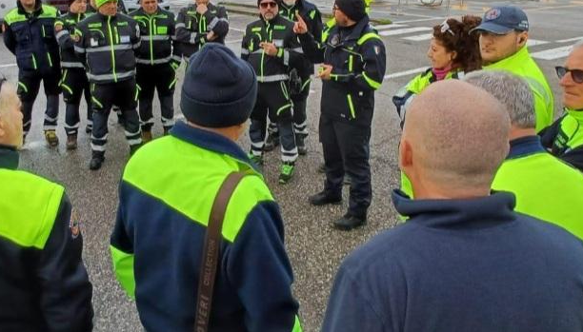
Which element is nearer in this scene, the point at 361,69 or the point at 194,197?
the point at 194,197

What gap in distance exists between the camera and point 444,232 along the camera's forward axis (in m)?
1.16

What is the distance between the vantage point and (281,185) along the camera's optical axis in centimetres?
512

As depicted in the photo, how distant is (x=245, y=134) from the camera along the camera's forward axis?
6.57 metres

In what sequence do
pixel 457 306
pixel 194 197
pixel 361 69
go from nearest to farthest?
pixel 457 306 < pixel 194 197 < pixel 361 69

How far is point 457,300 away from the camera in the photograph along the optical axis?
1128 mm

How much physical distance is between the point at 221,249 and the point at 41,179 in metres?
0.63

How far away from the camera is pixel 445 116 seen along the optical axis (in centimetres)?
121

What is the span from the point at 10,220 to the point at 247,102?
90 centimetres

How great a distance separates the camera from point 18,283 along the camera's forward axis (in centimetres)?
148

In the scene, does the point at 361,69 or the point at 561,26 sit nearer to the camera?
the point at 361,69

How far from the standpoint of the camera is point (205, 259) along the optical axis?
1548 millimetres

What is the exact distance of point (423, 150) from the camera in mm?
1244

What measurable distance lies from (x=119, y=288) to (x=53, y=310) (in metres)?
1.90

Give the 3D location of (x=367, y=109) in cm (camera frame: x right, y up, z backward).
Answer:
(62, 49, -428)

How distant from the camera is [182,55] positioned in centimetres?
617

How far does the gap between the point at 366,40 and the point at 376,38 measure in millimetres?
99

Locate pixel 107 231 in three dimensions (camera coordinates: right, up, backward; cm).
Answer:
(-159, -57, -402)

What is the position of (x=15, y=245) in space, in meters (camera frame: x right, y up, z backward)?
(-0.85, -0.25, -1.39)

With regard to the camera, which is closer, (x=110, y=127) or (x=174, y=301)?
(x=174, y=301)

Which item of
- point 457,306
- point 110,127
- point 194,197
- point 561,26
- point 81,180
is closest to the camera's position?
point 457,306

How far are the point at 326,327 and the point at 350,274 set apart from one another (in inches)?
6.8

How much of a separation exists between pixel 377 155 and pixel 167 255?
4533 millimetres
